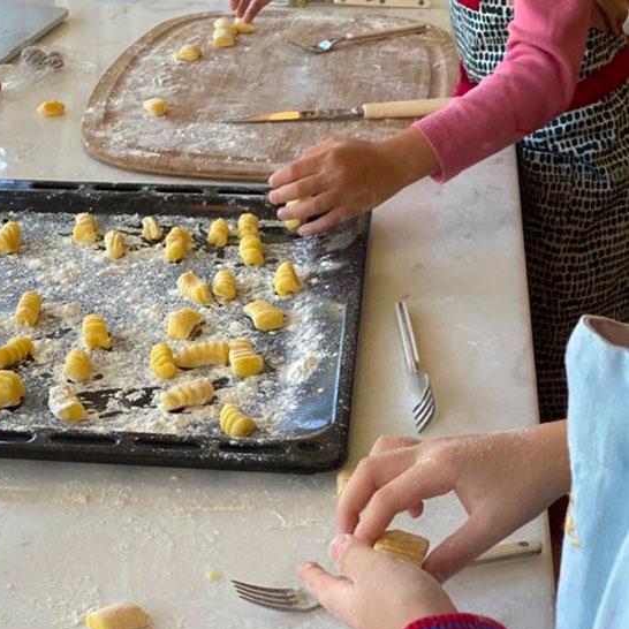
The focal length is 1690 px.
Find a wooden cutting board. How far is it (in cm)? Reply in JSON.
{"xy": [256, 91], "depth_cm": 167.5}
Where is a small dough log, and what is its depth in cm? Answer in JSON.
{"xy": [116, 621], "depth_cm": 97.7}
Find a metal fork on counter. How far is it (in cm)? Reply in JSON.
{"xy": [310, 603], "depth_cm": 99.6}
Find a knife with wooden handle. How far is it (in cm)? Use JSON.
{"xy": [357, 113], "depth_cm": 158.5}
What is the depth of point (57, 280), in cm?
133.4
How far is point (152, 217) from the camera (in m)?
1.416
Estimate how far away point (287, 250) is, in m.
1.369
